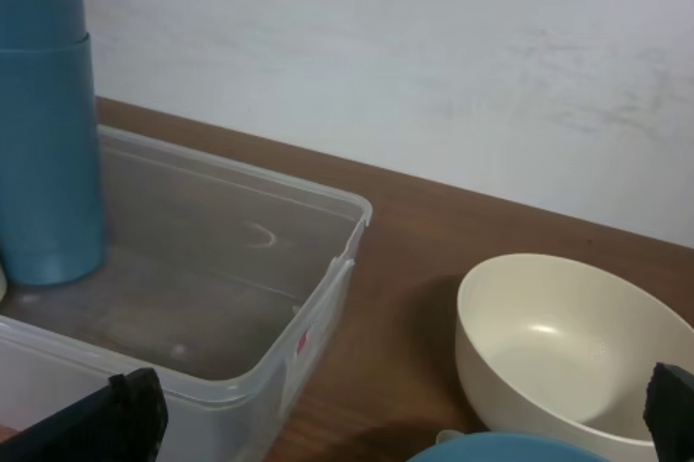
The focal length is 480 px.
1. Compared with the right side of the image, does the left side show less or more of the blue cup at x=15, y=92?
A) more
B) less
A
2. Should someone push the blue cup leftward, as the camera sees it, to bring it within the gripper's reach?
A) no
B) yes
A
